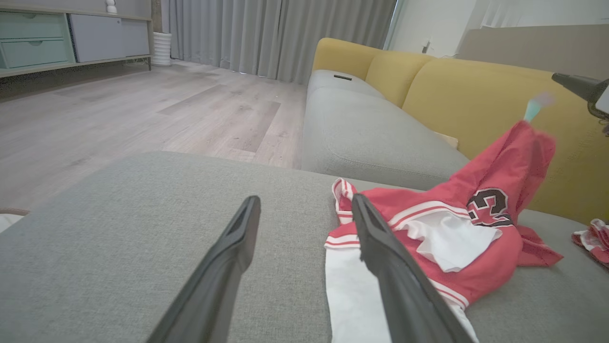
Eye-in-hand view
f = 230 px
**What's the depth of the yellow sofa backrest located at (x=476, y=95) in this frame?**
90.4 centimetres

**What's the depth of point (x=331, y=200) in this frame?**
35.5 centimetres

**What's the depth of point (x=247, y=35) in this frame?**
320.8 centimetres

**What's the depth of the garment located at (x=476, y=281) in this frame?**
23.6 centimetres

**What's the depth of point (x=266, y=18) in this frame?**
309.7 centimetres

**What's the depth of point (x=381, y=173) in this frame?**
63.2 centimetres

